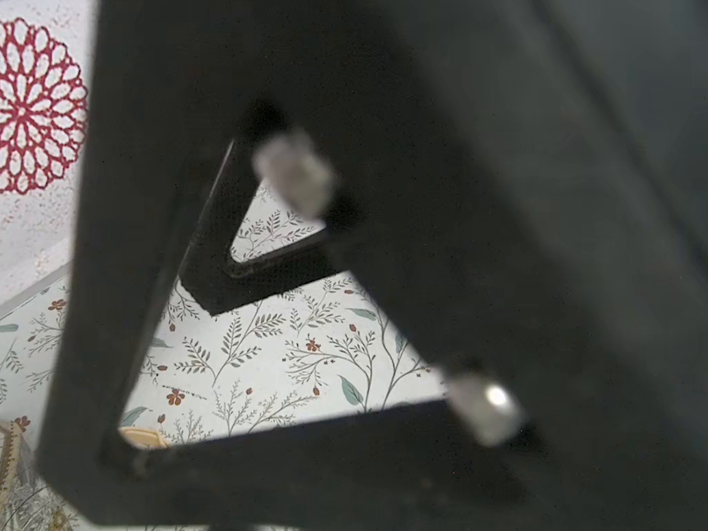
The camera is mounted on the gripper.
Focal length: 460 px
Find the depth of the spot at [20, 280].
488 mm

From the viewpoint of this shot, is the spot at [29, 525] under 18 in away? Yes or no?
Yes

